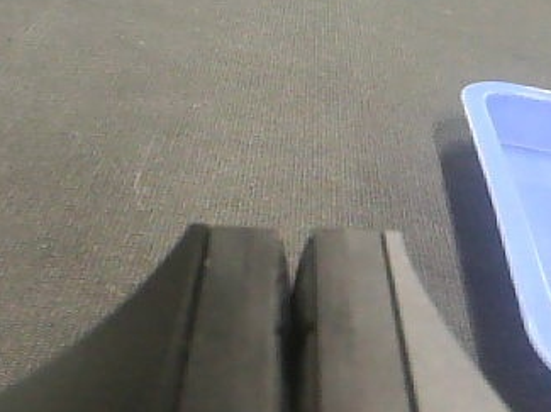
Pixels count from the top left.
- Is the point at x=382, y=150 nearer to the camera than the point at x=4, y=170, or the other way round?
- the point at x=4, y=170
- Depth estimate for the point at x=441, y=97, please.
- 21.2 inches
- i need the depth for the point at x=361, y=390
- 3.3 inches
